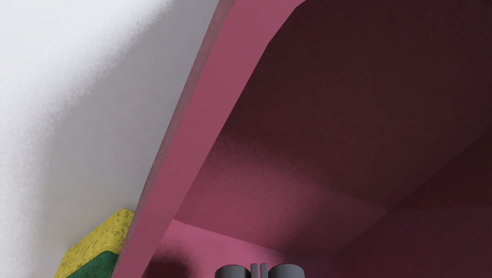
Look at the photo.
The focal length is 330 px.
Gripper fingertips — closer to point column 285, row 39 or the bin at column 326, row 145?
the bin
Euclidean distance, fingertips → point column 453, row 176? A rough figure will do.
9 cm
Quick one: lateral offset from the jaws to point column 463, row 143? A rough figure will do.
9 cm right
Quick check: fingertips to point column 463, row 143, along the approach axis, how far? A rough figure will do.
5 cm
